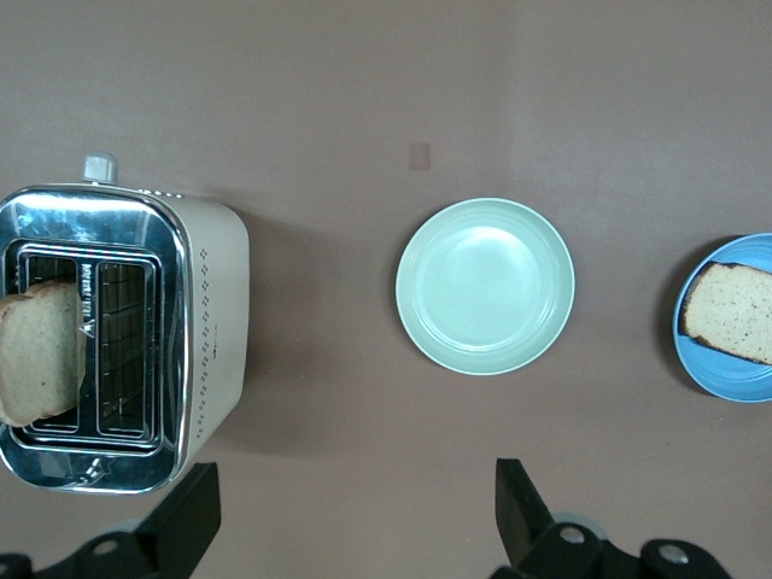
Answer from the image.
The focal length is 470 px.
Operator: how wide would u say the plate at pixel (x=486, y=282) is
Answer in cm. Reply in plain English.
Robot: I'd put it at 20.0 centimeters.
